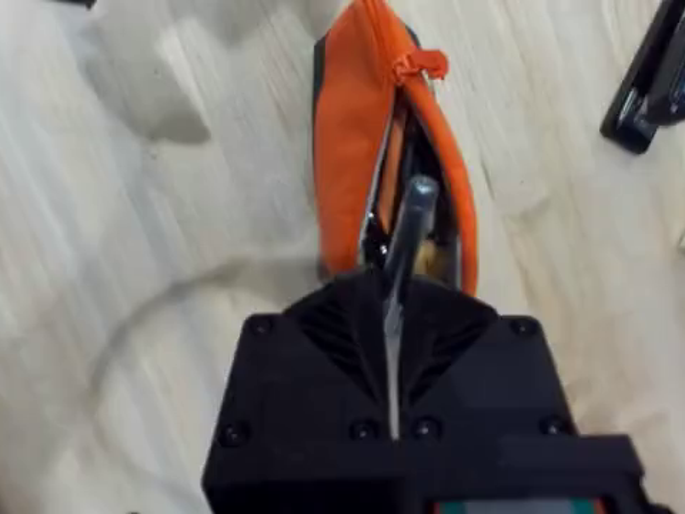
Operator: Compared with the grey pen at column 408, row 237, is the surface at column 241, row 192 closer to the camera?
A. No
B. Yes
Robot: A. No
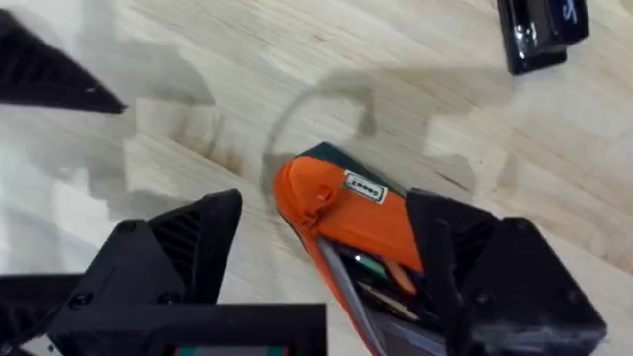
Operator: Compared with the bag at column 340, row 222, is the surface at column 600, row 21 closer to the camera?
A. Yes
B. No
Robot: B. No
